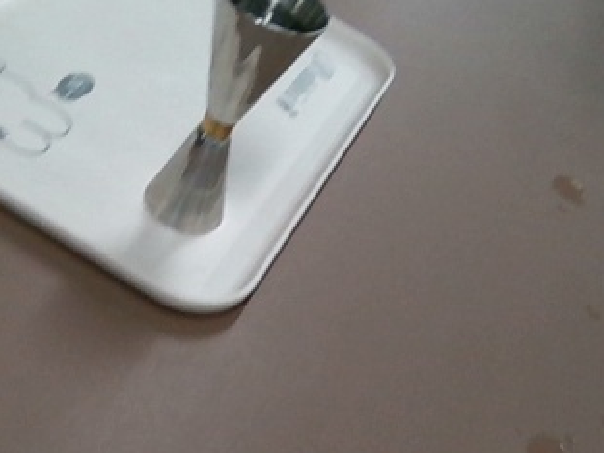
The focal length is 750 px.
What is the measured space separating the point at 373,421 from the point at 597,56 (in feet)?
1.784

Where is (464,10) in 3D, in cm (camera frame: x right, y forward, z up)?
(13.9, 69.9, 18.6)

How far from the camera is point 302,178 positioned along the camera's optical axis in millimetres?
428

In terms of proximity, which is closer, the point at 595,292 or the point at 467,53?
the point at 595,292

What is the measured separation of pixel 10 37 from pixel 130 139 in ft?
0.306

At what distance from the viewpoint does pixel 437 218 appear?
460 mm

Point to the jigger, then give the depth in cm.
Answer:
(236, 101), 31.6 cm

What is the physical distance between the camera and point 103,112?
1.304 feet

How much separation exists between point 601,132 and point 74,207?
459 mm

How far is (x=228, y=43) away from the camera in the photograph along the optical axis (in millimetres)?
294

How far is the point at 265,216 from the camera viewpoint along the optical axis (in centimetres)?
39.1

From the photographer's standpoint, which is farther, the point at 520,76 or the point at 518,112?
the point at 520,76

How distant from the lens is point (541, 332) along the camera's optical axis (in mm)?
424

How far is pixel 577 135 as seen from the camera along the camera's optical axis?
0.617m

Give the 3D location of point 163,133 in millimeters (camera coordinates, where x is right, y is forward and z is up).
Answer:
(-75, 404, 49)

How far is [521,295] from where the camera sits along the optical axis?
0.440 m

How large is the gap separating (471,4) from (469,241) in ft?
1.109

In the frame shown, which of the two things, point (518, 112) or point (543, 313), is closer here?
point (543, 313)
